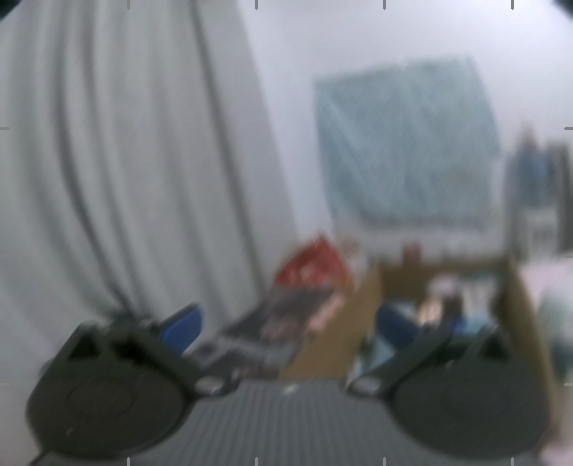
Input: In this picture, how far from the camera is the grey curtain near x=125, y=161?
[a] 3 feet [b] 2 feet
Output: [a] 3 feet
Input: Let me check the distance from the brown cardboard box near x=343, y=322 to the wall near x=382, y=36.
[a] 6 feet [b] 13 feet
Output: [a] 6 feet
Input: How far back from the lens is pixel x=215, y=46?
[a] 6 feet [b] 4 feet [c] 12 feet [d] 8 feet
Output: [b] 4 feet
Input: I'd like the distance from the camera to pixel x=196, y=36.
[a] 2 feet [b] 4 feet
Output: [b] 4 feet
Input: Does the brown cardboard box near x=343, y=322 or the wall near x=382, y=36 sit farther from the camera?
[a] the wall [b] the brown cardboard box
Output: [a] the wall
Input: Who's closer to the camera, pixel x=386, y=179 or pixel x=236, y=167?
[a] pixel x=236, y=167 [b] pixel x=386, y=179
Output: [a] pixel x=236, y=167
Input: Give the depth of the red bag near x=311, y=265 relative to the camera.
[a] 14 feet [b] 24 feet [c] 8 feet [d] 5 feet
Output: [d] 5 feet
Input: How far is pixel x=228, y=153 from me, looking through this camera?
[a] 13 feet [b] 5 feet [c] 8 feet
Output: [b] 5 feet
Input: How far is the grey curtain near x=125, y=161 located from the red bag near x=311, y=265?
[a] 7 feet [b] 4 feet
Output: [b] 4 feet
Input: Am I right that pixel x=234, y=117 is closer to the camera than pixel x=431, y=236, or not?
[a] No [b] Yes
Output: [b] Yes
